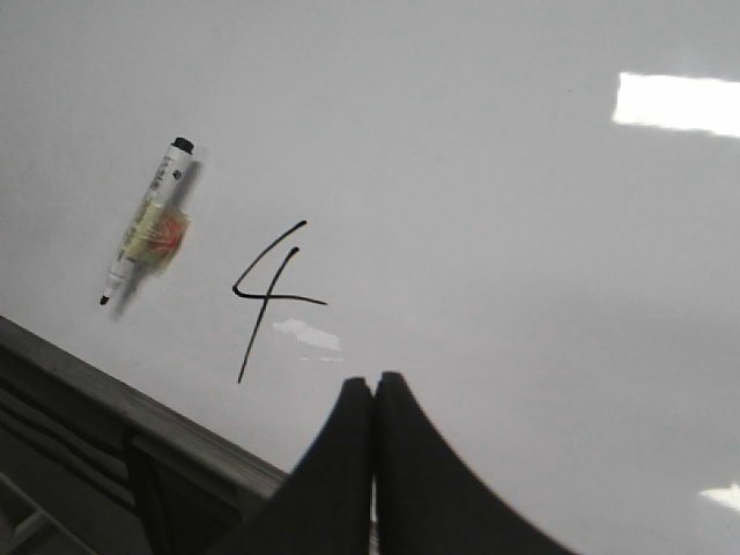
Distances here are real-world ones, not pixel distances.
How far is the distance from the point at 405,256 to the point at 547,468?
0.134m

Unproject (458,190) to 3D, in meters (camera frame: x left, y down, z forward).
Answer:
(-0.048, -0.043, 0.322)

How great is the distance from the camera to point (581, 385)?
0.272 m

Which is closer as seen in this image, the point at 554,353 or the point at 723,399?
the point at 723,399

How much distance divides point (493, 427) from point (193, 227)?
0.831 ft

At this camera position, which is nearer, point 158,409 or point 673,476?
point 673,476

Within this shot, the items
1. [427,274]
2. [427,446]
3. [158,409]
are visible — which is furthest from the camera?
[158,409]

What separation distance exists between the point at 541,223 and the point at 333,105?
0.164m

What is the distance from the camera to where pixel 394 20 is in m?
0.368

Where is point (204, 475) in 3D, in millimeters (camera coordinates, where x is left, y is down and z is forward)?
(109, 134, 364)

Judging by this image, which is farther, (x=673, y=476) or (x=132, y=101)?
(x=132, y=101)

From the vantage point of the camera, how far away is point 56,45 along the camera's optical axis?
545mm

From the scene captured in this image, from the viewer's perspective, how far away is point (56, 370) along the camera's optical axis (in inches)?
17.01

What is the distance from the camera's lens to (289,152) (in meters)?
0.386

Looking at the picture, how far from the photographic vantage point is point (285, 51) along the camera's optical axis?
1.346 ft

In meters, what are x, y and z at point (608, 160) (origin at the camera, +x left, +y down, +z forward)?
(-0.118, -0.053, 0.288)

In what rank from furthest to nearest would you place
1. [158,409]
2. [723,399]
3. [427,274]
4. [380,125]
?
1. [158,409]
2. [380,125]
3. [427,274]
4. [723,399]

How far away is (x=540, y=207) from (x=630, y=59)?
8.7cm

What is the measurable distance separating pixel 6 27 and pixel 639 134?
2.050 feet

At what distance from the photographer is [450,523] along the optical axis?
0.216 feet

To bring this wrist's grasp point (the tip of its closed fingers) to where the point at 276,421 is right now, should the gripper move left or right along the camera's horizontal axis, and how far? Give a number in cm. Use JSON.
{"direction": "left", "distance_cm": 6.0}

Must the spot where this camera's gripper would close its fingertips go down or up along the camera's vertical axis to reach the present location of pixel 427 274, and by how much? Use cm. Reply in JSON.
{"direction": "up", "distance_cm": 2.7}

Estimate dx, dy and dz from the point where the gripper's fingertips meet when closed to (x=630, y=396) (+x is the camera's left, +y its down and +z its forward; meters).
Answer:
(-0.117, 0.028, 0.145)

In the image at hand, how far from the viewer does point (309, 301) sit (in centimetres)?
35.4

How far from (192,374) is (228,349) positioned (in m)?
0.032

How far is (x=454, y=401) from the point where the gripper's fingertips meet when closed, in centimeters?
19.0

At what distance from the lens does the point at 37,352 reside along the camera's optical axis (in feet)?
1.474
